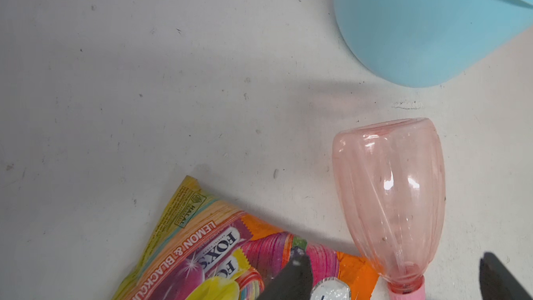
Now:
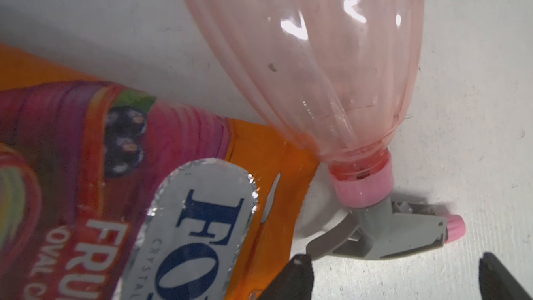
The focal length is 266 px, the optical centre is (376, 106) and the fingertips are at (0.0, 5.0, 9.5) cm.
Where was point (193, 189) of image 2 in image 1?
[323, 295]
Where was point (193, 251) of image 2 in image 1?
out of view
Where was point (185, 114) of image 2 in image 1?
[319, 250]
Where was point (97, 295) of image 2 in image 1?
out of view
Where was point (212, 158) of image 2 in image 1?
[333, 277]
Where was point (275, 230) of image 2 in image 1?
out of view
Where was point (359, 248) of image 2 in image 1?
out of view
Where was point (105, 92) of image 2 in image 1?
[288, 238]
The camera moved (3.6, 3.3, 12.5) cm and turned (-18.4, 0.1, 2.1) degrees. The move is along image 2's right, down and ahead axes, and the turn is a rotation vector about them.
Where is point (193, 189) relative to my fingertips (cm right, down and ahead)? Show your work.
Same point in image 1: (323, 295)
Lens distortion: small
Without the rotation = (323, 295) rotated by (18.4, -0.1, -2.1) degrees = (335, 189)
Disparity in x = 335 − 193 = 142 px
Pixels from centre = 335 − 376 = -41 px
Depth = (focal length × move right − pixels from centre × move ahead) / disparity = (266 × 3.6 − (-41) × 12.5) / 142 = (957.6 − (-512.5)) / 142 = 1470.1 / 142 = 10.4 cm
Right of the camera ≈ -7.2 cm
Down from the camera ≈ 3.0 cm
From the fingertips = (right, down, depth) − fingertips = (-7.2, 3.0, 10.4) − (0.0, 5.0, 9.5) = (-7.2, -2.0, 0.9) cm
If I closed now, would that point be between the fingertips? no
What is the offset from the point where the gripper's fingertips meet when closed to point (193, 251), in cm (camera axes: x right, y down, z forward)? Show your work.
Same point in image 1: out of view, so can't triangulate
Estimated depth ≈ 10.8 cm
Right of the camera ≈ -7.5 cm
Down from the camera ≈ 5.5 cm
From the fingertips = (right, down, depth) − fingertips = (-7.5, 5.5, 10.8) − (0.0, 5.0, 9.5) = (-7.5, 0.5, 1.3) cm
If I closed now, would that point be between the fingertips? no
